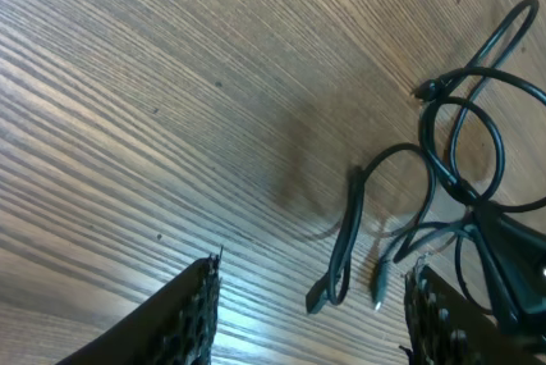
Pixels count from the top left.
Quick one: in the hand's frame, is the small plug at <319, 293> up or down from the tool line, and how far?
down by 8.5 inches
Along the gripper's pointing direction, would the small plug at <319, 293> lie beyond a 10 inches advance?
no
